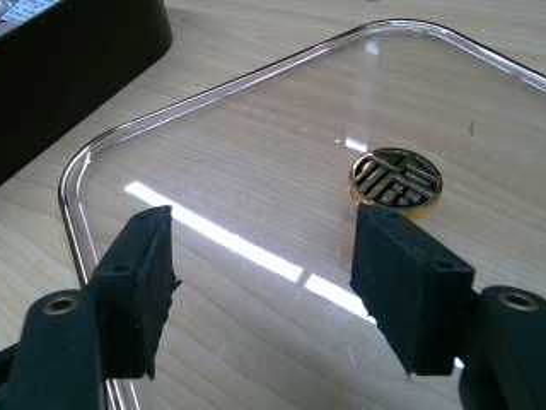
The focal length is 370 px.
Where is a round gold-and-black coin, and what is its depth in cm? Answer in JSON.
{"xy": [396, 180], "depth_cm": 13.8}
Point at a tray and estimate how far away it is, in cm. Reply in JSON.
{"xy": [243, 156], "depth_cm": 19.8}
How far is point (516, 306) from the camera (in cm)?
6.4
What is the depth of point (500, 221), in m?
0.155
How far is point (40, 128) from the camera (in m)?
0.214
